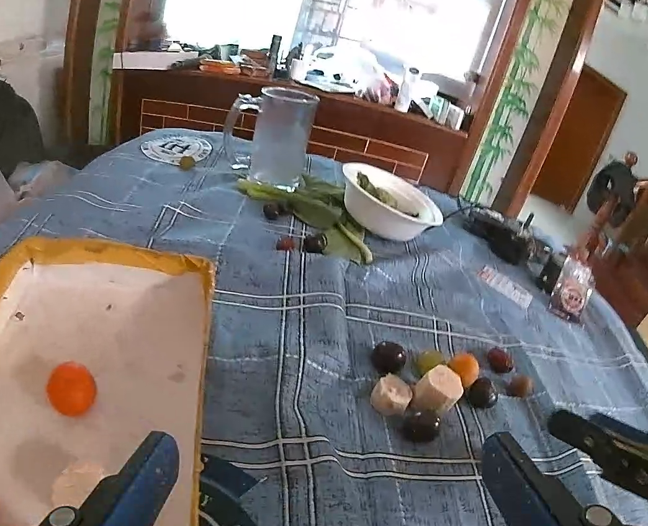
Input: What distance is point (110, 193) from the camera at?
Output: 17.2 inches
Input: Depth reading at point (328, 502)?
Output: 7.2 inches
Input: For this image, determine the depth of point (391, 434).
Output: 9.8 inches
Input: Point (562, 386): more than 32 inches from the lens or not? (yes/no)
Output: no
